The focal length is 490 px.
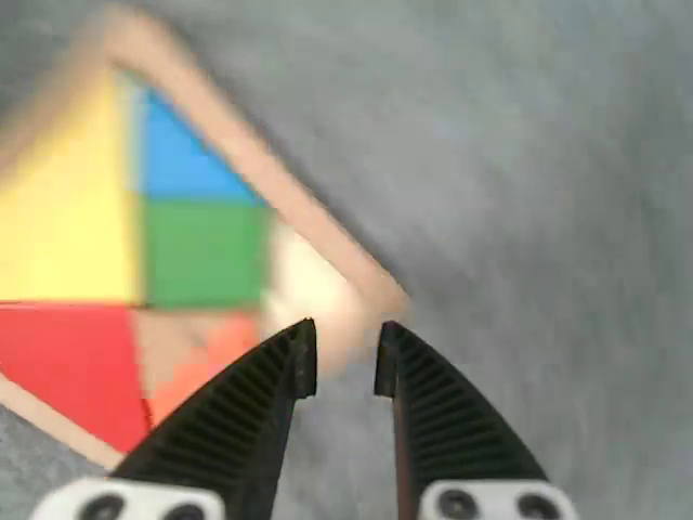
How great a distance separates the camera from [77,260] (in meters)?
0.155

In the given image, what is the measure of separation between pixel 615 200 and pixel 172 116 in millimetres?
145

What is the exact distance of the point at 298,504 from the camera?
0.662ft

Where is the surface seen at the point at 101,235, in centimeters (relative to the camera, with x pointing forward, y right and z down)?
(15.3, -7.4, -0.6)

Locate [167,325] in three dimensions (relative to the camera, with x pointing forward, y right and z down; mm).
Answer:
(163, -58, 24)

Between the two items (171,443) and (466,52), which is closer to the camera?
(171,443)

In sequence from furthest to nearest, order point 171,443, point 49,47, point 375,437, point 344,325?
point 375,437 > point 344,325 > point 49,47 > point 171,443

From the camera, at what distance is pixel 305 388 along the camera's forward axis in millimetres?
117

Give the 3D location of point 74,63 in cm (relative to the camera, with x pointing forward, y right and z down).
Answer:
(13.9, -7.5, -5.3)

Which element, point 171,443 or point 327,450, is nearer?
point 171,443

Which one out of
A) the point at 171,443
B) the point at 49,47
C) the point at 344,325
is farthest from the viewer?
the point at 344,325

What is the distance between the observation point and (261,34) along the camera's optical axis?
0.142 m

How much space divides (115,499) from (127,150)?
0.343ft

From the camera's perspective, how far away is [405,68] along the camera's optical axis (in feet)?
0.487

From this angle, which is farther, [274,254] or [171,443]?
[274,254]

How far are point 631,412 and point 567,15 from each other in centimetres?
15.1

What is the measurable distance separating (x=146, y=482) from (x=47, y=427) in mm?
120

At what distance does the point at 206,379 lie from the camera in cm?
16.9

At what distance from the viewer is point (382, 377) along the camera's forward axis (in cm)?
12.1

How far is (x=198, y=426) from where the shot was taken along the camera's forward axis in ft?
0.295

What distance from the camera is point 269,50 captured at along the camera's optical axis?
0.144 meters

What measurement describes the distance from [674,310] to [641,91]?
0.082m

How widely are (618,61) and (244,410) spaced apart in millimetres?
149
